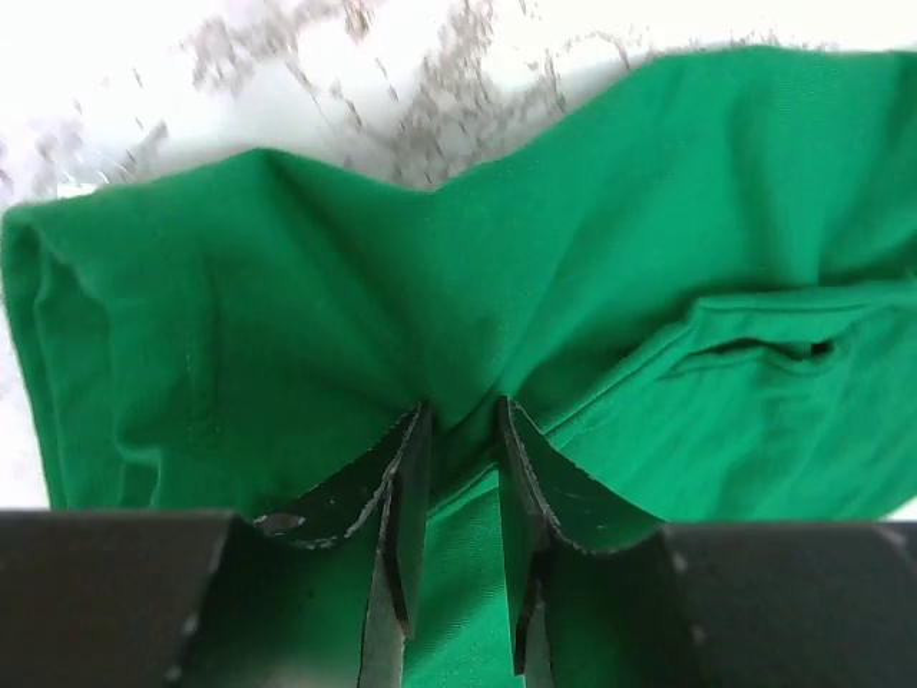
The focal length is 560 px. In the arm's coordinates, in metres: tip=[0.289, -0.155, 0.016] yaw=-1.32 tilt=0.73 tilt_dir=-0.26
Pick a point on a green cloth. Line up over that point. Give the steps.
Green cloth: at (287, 287)
Going straight down, the gripper lands at: (459, 416)
Error right in the picture ≈ -0.041 m
Error up in the picture ≈ 0.037 m
Picture right, in the arm's axes = (cos(yaw), sin(yaw)) = (cos(-1.32), sin(-1.32)) = (0.248, -0.969)
Picture up, in the arm's axes = (-sin(yaw), cos(yaw)) = (0.969, 0.248)
Move = error right · picture right + error up · picture up = -0.041 · (0.248, -0.969) + 0.037 · (0.969, 0.248) = (0.026, 0.049) m
Goal = tip + move = (0.289, -0.155) + (0.026, 0.049) = (0.315, -0.106) m
Distance to move = √(0.026² + 0.049²) = 0.055 m
Lined up already (within 0.02 m)? 0.055 ≥ 0.02, so no
